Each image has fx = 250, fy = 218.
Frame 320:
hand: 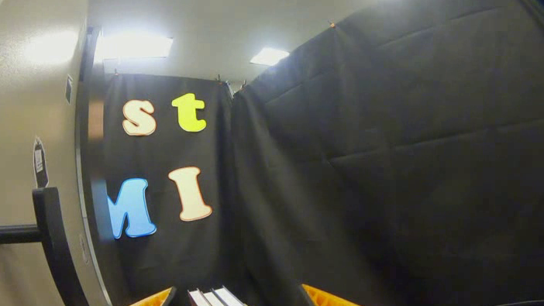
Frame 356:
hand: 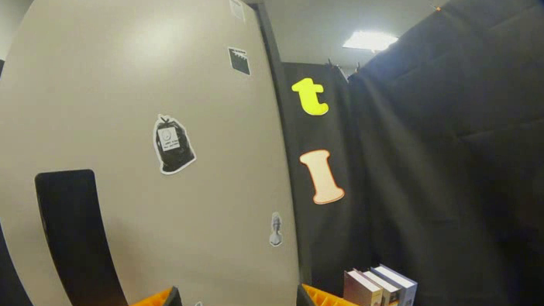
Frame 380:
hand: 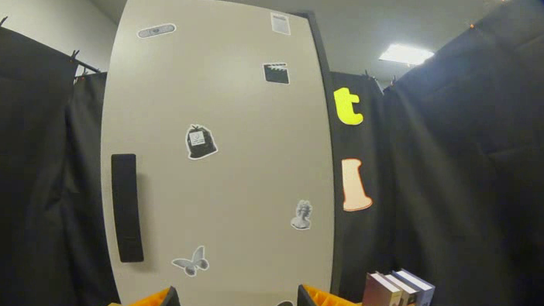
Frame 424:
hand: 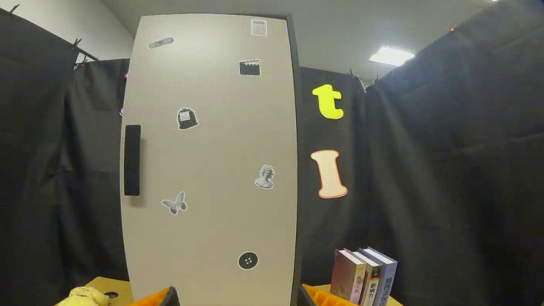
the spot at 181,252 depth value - 15.1 in
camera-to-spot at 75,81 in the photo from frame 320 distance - 12.5 in
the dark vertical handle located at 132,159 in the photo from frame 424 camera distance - 14.9 in
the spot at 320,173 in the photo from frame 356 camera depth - 52.2 in
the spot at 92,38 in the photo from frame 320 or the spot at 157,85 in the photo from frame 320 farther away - The spot at 157,85 in the photo from frame 320
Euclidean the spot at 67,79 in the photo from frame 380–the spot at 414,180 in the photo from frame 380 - 74.6 in
